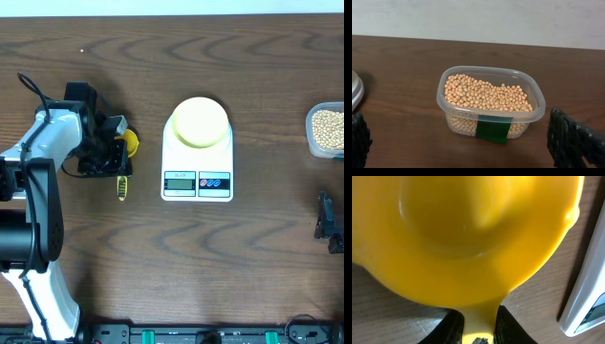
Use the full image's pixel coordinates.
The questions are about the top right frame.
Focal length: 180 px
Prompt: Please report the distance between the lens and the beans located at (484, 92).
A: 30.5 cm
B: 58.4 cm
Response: A

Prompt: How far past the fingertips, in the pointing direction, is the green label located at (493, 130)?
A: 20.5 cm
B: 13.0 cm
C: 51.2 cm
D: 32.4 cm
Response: B

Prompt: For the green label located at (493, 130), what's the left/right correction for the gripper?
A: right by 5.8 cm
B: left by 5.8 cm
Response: A

